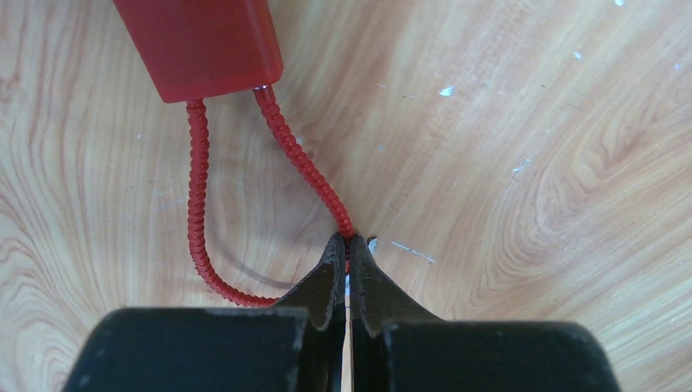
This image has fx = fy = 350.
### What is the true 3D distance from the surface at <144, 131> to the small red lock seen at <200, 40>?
Roughly 5.6cm

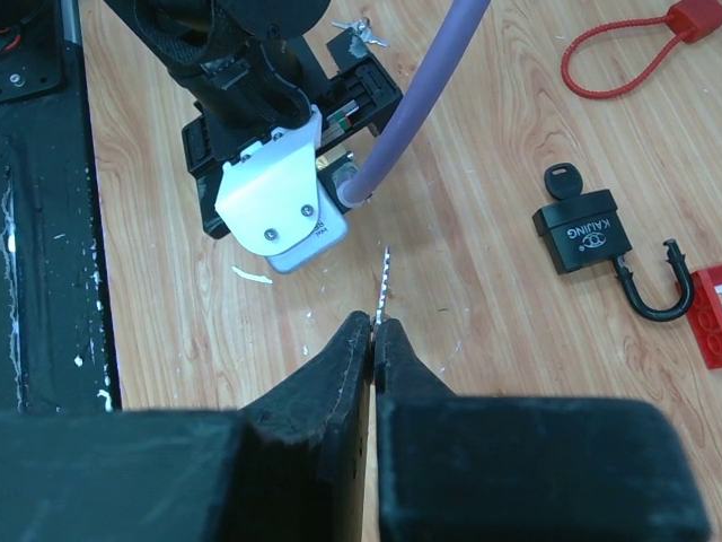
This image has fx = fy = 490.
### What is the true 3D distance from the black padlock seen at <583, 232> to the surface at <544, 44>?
Roughly 18.4cm

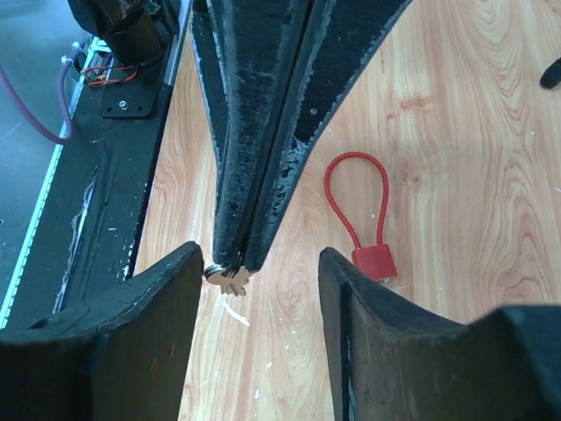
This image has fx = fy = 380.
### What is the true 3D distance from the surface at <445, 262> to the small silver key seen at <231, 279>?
Roughly 29.6cm

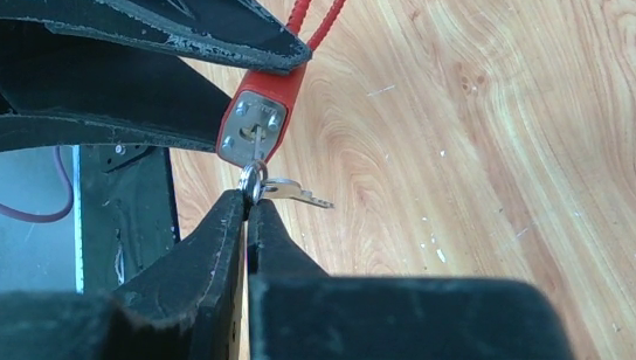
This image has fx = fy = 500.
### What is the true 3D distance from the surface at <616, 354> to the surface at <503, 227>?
Roughly 8.7cm

